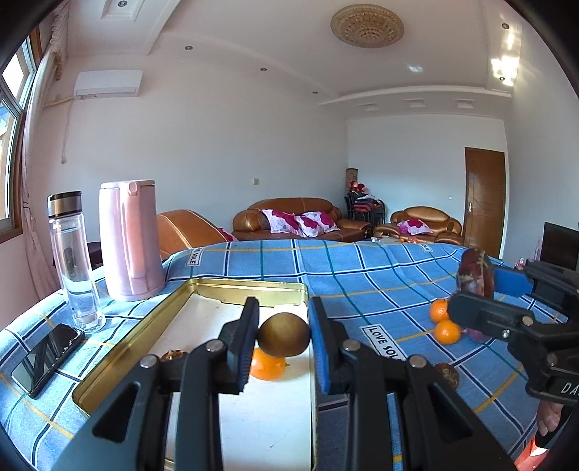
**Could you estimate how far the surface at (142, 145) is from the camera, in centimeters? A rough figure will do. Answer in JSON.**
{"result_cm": 184}

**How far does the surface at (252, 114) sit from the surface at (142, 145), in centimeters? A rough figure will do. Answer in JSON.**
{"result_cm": 160}

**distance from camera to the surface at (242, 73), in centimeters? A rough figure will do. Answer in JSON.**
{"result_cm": 242}

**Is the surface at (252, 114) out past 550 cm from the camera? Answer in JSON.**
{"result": false}

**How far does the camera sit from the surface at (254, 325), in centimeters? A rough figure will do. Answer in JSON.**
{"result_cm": 10}

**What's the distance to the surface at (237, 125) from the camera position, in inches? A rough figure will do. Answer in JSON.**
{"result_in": 103}

